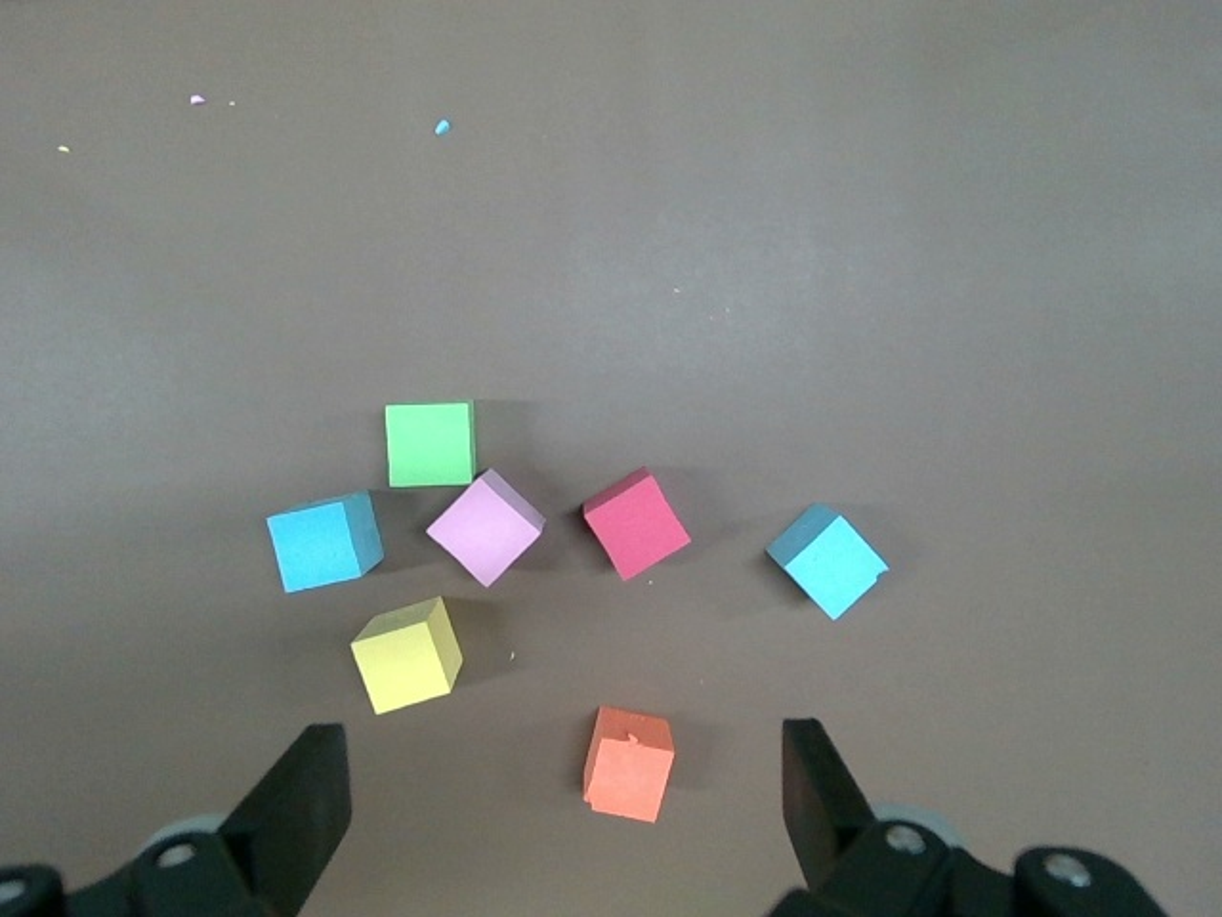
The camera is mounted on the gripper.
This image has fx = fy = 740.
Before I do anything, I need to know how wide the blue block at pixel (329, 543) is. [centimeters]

Around 7.9 cm

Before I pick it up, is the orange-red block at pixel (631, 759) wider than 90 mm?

Nope

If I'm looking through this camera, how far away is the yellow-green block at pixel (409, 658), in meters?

Around 0.553 m

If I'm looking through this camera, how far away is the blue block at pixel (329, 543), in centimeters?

Around 54.1 cm

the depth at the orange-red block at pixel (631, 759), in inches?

Around 22.6 in

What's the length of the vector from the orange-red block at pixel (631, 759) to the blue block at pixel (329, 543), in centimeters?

Around 28.3 cm

